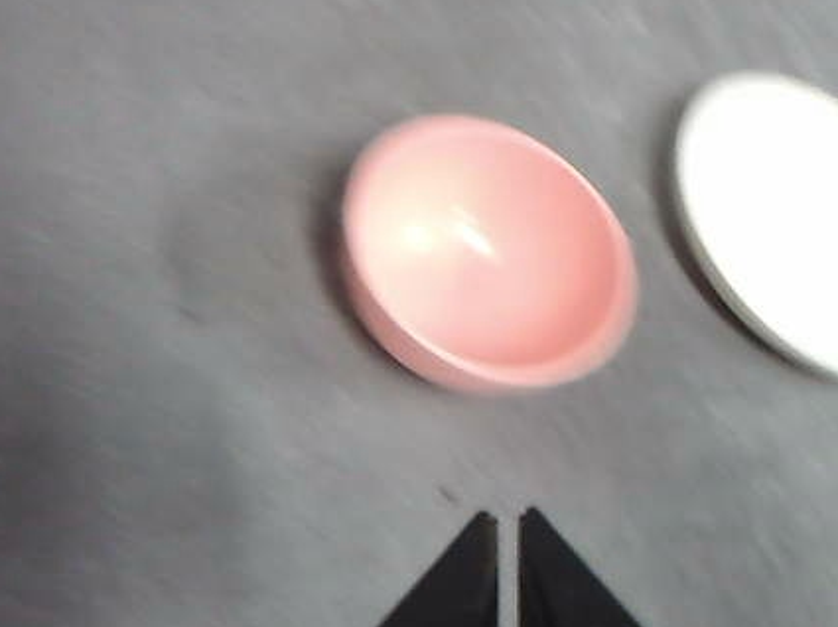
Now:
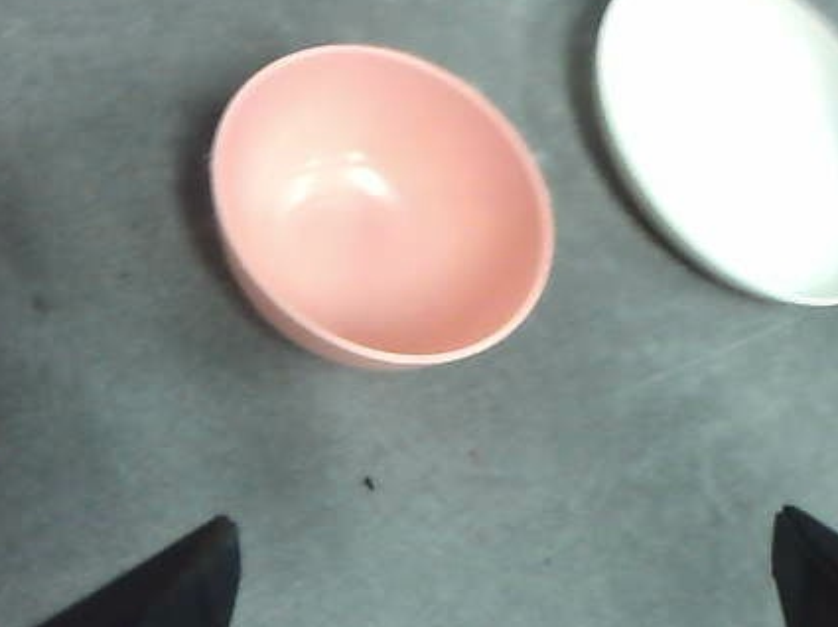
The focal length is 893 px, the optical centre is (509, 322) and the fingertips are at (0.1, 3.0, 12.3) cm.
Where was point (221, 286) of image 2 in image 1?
[340, 316]
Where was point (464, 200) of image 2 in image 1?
[557, 260]
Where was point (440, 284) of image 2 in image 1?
[529, 328]
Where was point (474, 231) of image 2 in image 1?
[564, 287]
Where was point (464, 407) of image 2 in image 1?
[537, 438]
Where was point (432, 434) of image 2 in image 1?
[507, 458]
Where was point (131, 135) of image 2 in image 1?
[278, 190]
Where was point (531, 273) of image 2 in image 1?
[612, 321]
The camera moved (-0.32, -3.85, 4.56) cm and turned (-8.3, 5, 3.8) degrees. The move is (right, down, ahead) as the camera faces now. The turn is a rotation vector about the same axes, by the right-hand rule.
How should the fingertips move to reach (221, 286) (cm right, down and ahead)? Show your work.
In image 1: (340, 316)
Lens distortion: small
Corrected for the turn = (340, 316) rotated by (8.3, -5, -3.8) degrees = (251, 198)
Parallax in y = 198 - 286 = -88 px
Pixels from centre = 198 - 322 = -124 px
Depth = (focal length * move down - pixels from centre * move ahead) / parallax = (893 * (-3.85) - (-124) * 4.56) / (-88) = (-3438.05 - (-565.44)) / (-88) = -2872.61 / (-88) = 32.6 cm
Right of the camera = (x - centre x) * depth / focal length = (221 - 509) * 32.6 / 893 = -10.5 cm
Down from the camera = (y - centre y) * depth / focal length = (286 - 322) * 32.6 / 893 = -1.3 cm
From the fingertips = (right, down, depth) - fingertips = (-10.5, -1.3, 32.6) - (0.1, 3.0, 12.3) = (-10.6, -4.3, 20.3) cm
Would closing now pinch that exact spot? no
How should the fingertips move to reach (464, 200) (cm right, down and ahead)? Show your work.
In image 1: (557, 260)
Lens distortion: small
Corrected for the turn = (557, 260) rotated by (8.3, -5, -3.8) degrees = (470, 127)
Parallax in y = 127 - 200 = -73 px
Pixels from centre = 127 - 322 = -195 px
Depth = (focal length * move down - pixels from centre * move ahead) / parallax = (893 * (-3.85) - (-195) * 4.56) / (-73) = (-3438.05 - (-889.2)) / (-73) = -2548.85 / (-73) = 34.9 cm
Right of the camera = (x - centre x) * depth / focal length = (464 - 509) * 34.9 / 893 = -1.8 cm
Down from the camera = (y - centre y) * depth / focal length = (200 - 322) * 34.9 / 893 = -4.8 cm
From the fingertips = (right, down, depth) - fingertips = (-1.8, -4.8, 34.9) - (0.1, 3.0, 12.3) = (-1.9, -7.8, 22.6) cm
Would closing now pinch that exact spot? no
